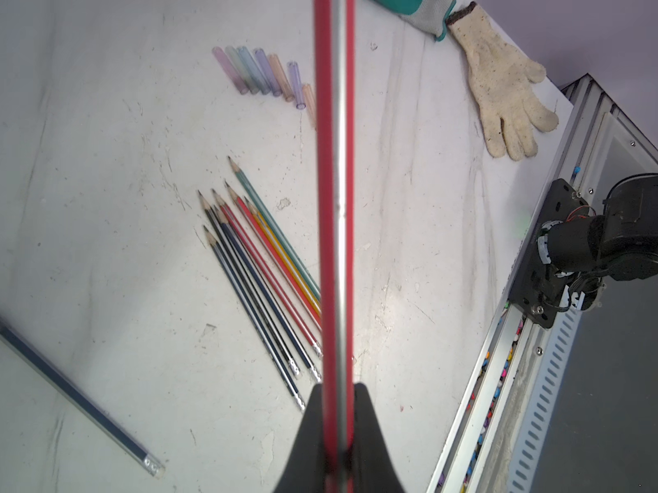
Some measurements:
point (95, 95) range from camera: 25 centimeters.
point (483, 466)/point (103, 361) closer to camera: Point (103, 361).
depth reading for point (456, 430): 31 centimeters.
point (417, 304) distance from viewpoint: 31 centimeters.
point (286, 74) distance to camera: 30 centimeters.
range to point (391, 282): 31 centimeters.
